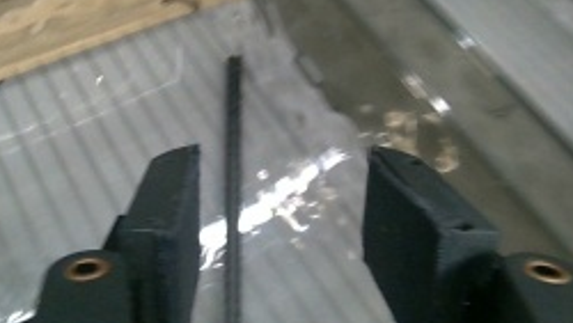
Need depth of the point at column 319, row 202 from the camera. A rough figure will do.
around 8 inches
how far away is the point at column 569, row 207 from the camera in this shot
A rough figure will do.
around 6 inches
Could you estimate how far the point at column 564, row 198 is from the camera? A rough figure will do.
around 6 inches
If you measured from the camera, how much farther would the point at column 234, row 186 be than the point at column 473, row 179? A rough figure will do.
around 2 inches
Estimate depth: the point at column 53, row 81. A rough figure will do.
around 8 inches
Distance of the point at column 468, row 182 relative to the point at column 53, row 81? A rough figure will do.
around 7 inches
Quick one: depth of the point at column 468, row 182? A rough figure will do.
around 6 inches
